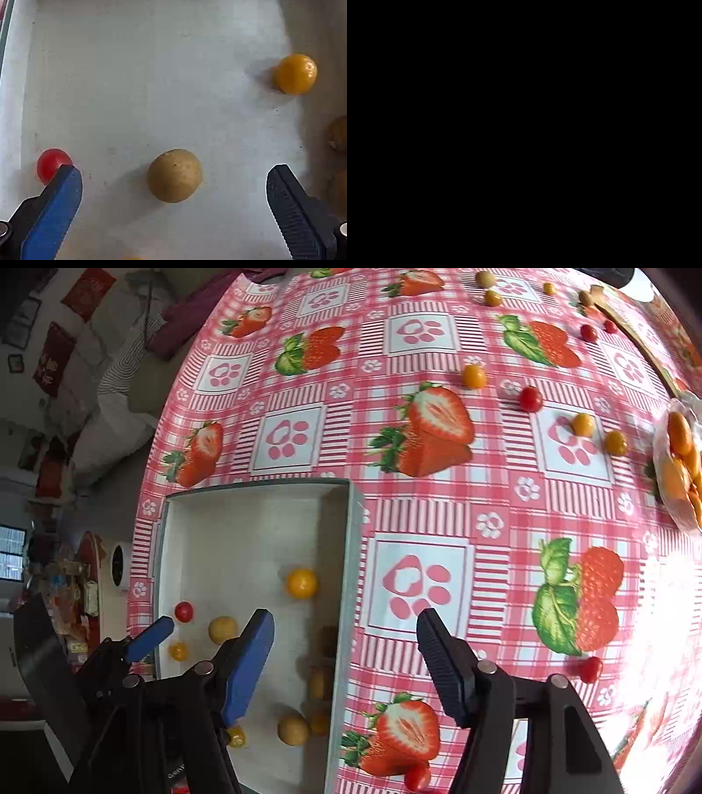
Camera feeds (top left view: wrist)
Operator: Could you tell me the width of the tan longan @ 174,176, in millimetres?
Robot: It measures about 28 millimetres.
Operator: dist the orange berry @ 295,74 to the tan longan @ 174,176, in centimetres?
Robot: Around 8.4 centimetres, point to point.
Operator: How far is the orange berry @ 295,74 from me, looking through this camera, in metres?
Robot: 0.156 metres from the camera.
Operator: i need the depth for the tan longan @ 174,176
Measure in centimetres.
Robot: It's roughly 13.8 centimetres from the lens.
